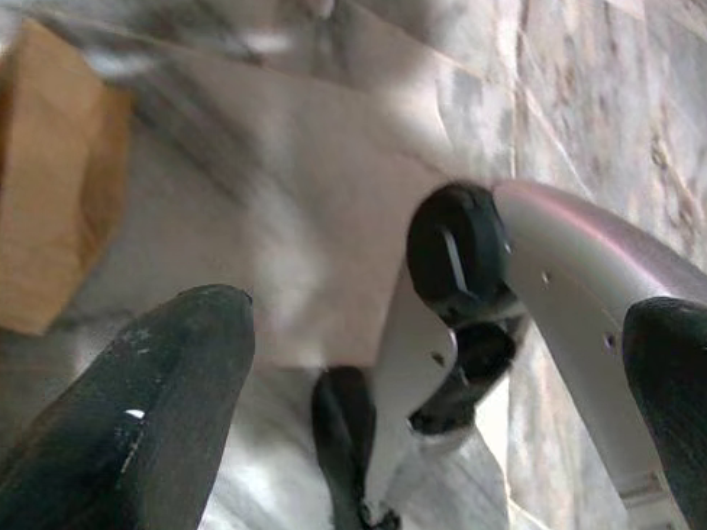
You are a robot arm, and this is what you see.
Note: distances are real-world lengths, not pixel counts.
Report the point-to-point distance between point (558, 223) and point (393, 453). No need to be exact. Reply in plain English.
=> As the crow flies, point (558, 223) to point (393, 453) is 27 cm.
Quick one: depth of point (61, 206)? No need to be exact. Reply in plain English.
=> The distance from the camera to point (61, 206) is 49 cm.
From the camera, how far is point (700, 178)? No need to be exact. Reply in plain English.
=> The depth of point (700, 178) is 106 cm.
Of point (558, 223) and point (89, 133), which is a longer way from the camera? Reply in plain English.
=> Checking point (558, 223) against point (89, 133), the farther from the camera turns out to be point (89, 133).
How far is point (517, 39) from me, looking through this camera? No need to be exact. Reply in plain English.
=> The distance from the camera to point (517, 39) is 88 cm.
